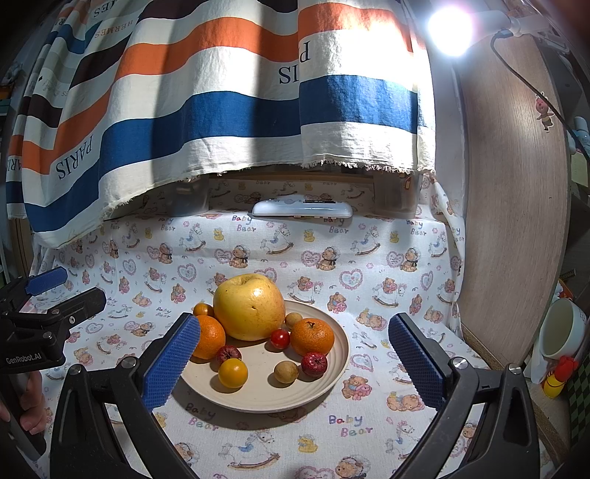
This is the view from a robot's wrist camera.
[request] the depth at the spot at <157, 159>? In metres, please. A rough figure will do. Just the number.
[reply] 0.27
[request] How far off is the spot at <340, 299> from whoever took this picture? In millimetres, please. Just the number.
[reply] 342
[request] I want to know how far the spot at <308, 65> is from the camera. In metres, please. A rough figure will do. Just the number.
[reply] 0.22
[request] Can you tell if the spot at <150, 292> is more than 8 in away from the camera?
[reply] yes
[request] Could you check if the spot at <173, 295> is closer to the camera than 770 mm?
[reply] yes
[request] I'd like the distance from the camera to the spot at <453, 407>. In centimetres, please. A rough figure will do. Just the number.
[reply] 4
